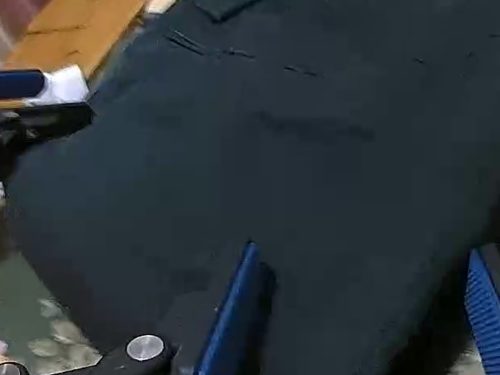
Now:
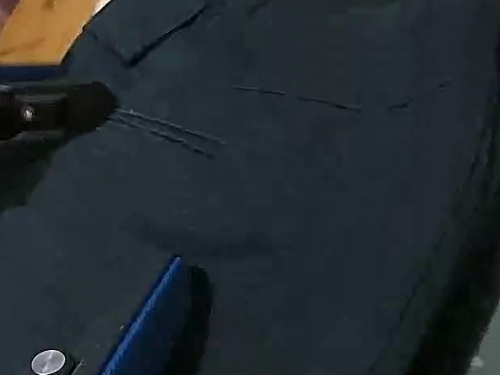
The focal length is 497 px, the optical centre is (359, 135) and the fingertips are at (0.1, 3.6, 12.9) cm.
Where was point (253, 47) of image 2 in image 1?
[332, 13]
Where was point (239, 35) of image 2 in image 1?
[321, 3]
